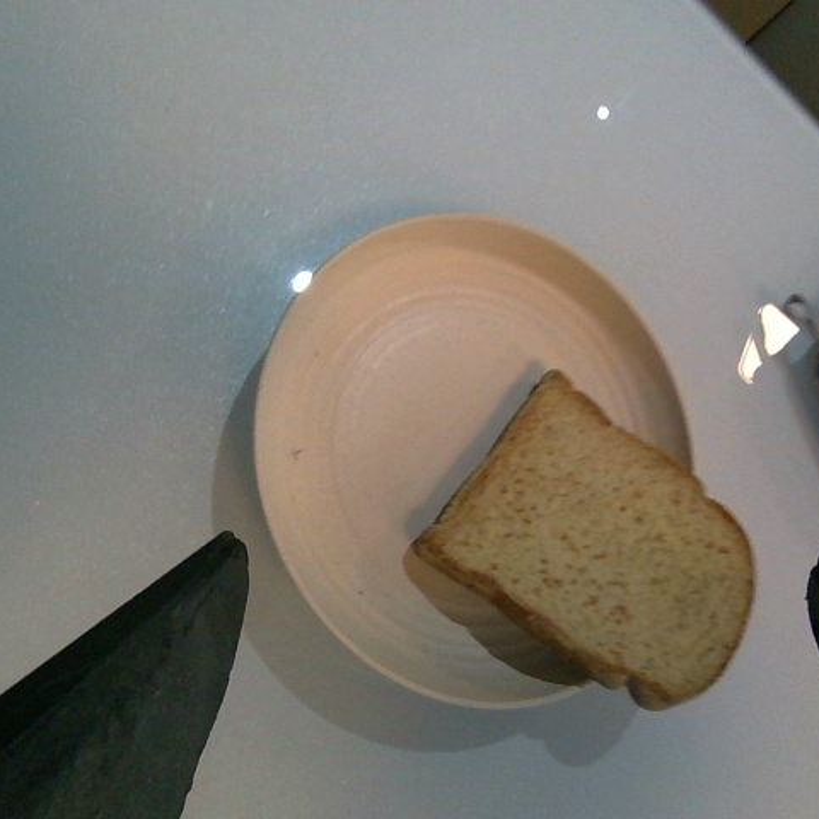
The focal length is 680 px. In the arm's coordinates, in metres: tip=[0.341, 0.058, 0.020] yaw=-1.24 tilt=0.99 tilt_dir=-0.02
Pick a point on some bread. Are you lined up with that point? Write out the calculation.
Bread: at (599, 546)
Spot straight below the gripper: (234, 635)
Error right in the picture ≈ 0.144 m
Error up in the picture ≈ 0.043 m
Picture right, in the arm's axes = (cos(yaw), sin(yaw)) = (cos(-1.24), sin(-1.24)) = (0.325, -0.946)
Picture up, in the arm's axes = (-sin(yaw), cos(yaw)) = (0.946, 0.325)
Move = error right · picture right + error up · picture up = 0.144 · (0.325, -0.946) + 0.043 · (0.946, 0.325) = (0.087, -0.122) m
New position = tip + move = (0.341, 0.058) + (0.087, -0.122) = (0.428, -0.064) m
Length of the move = √(0.087² + (-0.122)²) = 0.150 m
Lined up (within 0.02 m)? 0.150 ≥ 0.02, so no
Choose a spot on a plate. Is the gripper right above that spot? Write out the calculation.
Plate: at (379, 377)
Spot straight below the gripper: (234, 635)
Error right in the picture ≈ 0.048 m
Error up in the picture ≈ 0.117 m
Picture right, in the arm's axes = (cos(yaw), sin(yaw)) = (cos(-1.24), sin(-1.24)) = (0.325, -0.946)
Picture up, in the arm's axes = (-sin(yaw), cos(yaw)) = (0.946, 0.325)
Move = error right · picture right + error up · picture up = 0.048 · (0.325, -0.946) + 0.117 · (0.946, 0.325) = (0.126, -0.007) m
New position = tip + move = (0.341, 0.058) + (0.126, -0.007) = (0.467, 0.051) m
Length of the move = √(0.126² + (-0.007)²) = 0.126 m
Lined up (within 0.02 m)? 0.126 ≥ 0.02, so no
